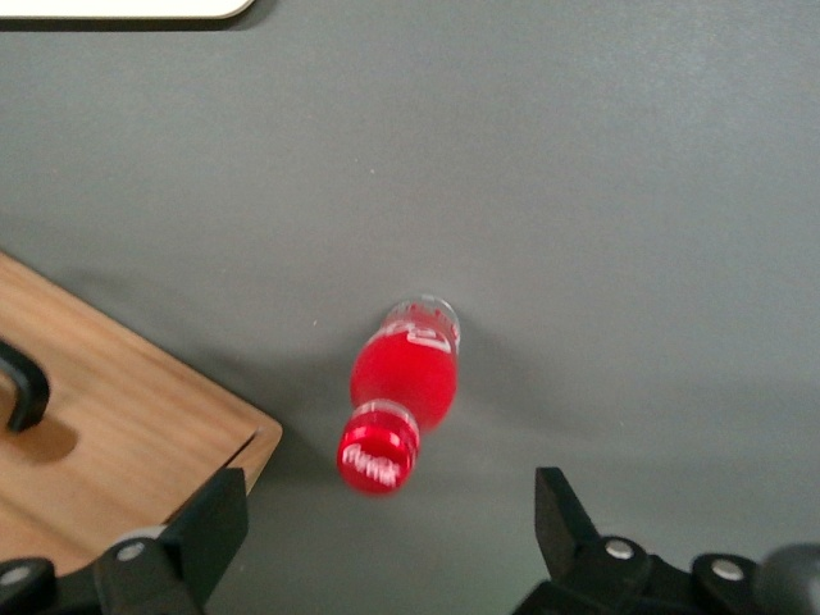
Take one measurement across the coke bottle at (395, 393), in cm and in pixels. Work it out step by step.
Actual span ≈ 4.7 cm
Opposite edges: (350, 385), (450, 404)
Span in the image = √((450 − 350)² + (404 − 385)²) = 102 px
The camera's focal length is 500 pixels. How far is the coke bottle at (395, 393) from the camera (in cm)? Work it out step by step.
Depth = focal length × actual span ÷ span in the image = 500 × 4.7 ÷ 102 = 23.0 cm
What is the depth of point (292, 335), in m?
0.355
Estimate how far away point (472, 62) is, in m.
0.307
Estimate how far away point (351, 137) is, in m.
0.323
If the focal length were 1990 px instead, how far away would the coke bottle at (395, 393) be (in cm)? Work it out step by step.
Depth = focal length × actual span ÷ span in the image = 1990 × 4.7 ÷ 102 = 91.7 cm
